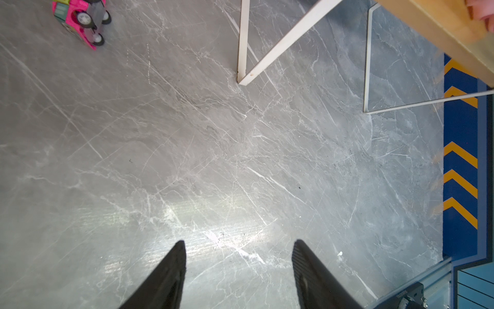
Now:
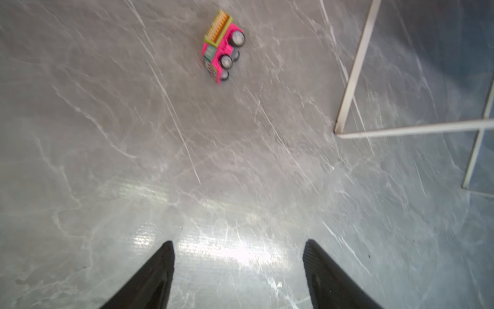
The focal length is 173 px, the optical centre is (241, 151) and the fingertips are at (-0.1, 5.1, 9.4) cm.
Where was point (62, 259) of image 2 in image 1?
out of view
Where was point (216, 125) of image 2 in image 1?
[104, 94]
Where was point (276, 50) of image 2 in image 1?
[154, 8]
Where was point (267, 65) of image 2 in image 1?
[148, 24]
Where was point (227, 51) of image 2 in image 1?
[81, 7]
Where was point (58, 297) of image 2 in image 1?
out of view
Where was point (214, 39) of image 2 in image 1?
out of view
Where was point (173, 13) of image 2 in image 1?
out of view
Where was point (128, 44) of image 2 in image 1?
out of view
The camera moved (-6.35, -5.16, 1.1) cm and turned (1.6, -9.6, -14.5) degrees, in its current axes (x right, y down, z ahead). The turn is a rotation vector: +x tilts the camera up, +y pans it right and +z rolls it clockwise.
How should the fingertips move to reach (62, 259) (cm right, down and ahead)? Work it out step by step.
In image 1: out of view, so can't triangulate
Depth ≈ 15.7 cm
Right of the camera ≈ -16.2 cm
Down from the camera ≈ 9.2 cm
Offset = (right, down, depth) - fingertips = (-16.2, 9.2, 15.7) - (-0.1, 5.1, 9.4) = (-16.1, 4.1, 6.3) cm
Between the fingers? no
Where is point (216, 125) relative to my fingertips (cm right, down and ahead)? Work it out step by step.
In image 1: (104, 94)
Lens distortion: small
With the camera's turn undone = (104, 94) rotated by (-1.6, 9.6, 14.5) degrees = (162, 79)
Disparity in x = 162 - 216 = -54 px
Pixels from centre = 162 - 241 = -79 px
Depth = (focal length × move right - pixels from centre × move ahead) / disparity = (173 × (-6.35) - (-79) × 1.1) / (-54) = (-1098.55 - (-86.9)) / (-54) = -1011.65 / (-54) = 18.7 cm
Right of the camera ≈ -2.7 cm
Down from the camera ≈ -2.6 cm
Offset = (right, down, depth) - fingertips = (-2.7, -2.6, 18.7) - (-0.1, 5.1, 9.4) = (-2.6, -7.7, 9.3) cm
Between the fingers? no
